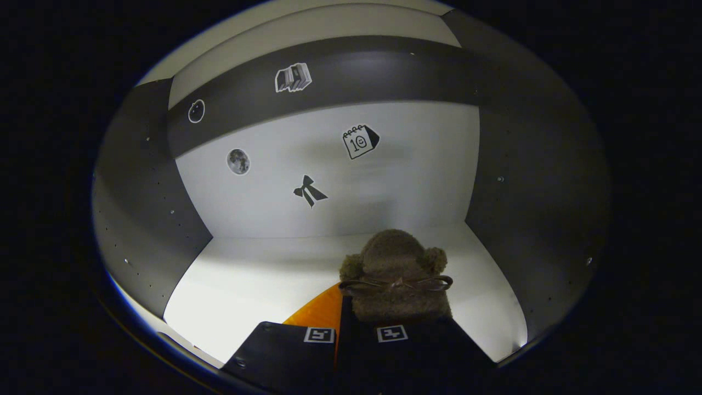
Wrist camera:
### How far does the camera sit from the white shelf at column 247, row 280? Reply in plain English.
The depth of the white shelf at column 247, row 280 is 19.7 cm.

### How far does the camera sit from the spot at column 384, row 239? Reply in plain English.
The depth of the spot at column 384, row 239 is 15.2 cm.

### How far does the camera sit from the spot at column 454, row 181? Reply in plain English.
The depth of the spot at column 454, row 181 is 22.2 cm.

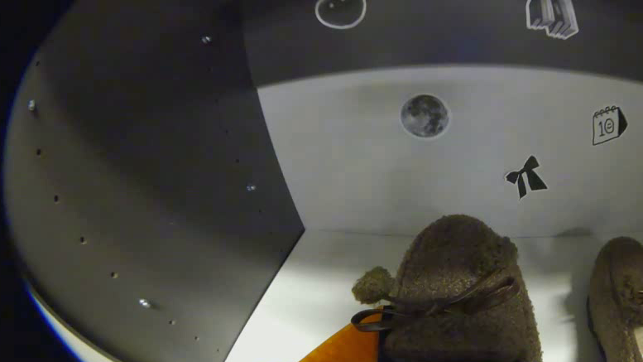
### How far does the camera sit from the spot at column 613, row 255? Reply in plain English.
The depth of the spot at column 613, row 255 is 10.3 cm.

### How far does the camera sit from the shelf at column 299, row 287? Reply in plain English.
The depth of the shelf at column 299, row 287 is 26.0 cm.

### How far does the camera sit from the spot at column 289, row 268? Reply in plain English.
The depth of the spot at column 289, row 268 is 28.6 cm.

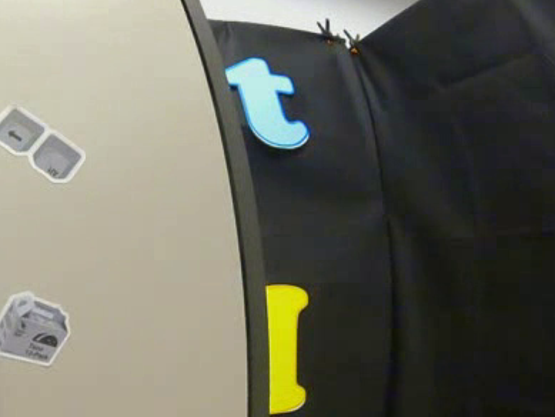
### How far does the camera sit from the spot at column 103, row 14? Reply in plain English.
The depth of the spot at column 103, row 14 is 36.1 cm.

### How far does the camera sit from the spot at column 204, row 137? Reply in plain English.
The depth of the spot at column 204, row 137 is 37.9 cm.

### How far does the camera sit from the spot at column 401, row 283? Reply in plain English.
The depth of the spot at column 401, row 283 is 118.7 cm.

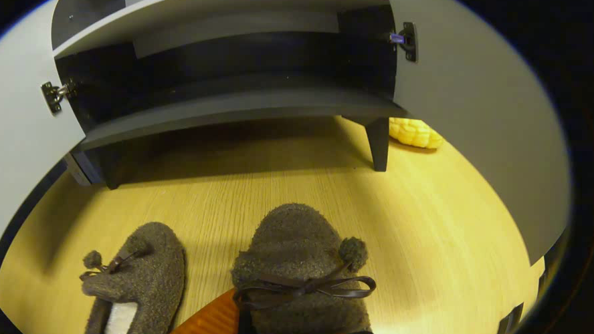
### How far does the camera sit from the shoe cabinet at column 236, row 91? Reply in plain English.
The depth of the shoe cabinet at column 236, row 91 is 30.4 cm.

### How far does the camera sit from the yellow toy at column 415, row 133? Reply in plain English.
The depth of the yellow toy at column 415, row 133 is 36.1 cm.

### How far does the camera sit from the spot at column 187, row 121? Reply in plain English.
The depth of the spot at column 187, row 121 is 22.3 cm.

